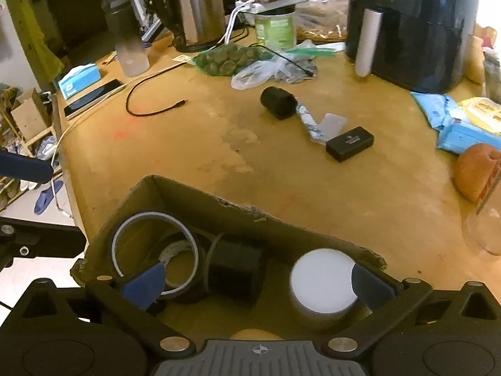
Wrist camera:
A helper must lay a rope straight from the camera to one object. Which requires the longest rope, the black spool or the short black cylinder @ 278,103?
The short black cylinder.
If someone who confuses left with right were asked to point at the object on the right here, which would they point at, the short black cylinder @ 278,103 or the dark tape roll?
The dark tape roll.
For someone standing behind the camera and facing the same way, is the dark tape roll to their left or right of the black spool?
Left.
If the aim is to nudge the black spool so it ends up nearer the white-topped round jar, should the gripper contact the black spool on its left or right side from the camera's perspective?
Left.
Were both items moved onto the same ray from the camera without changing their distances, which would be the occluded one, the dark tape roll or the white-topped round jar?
The dark tape roll.
